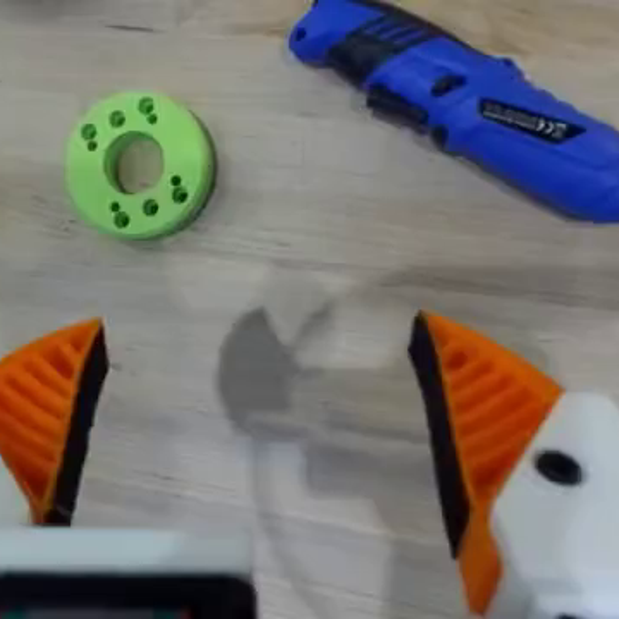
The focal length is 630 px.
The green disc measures 89mm across.
